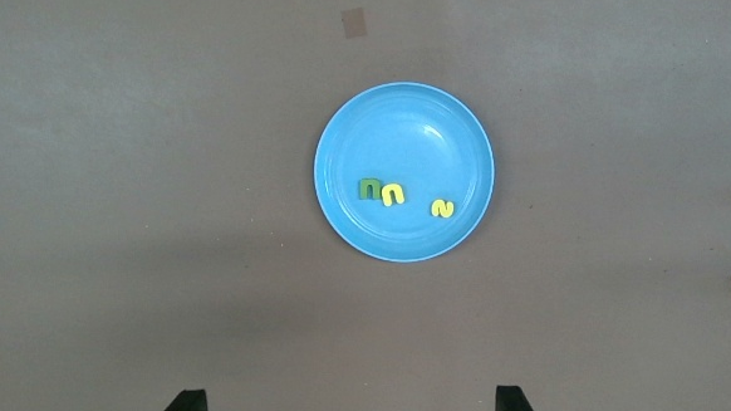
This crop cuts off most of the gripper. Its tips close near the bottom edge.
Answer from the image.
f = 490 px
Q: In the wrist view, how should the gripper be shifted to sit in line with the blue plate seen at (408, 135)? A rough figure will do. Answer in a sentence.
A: Slide 35 mm to the right and 118 mm up.
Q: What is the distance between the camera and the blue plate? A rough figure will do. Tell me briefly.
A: Somewhere near 548 mm.
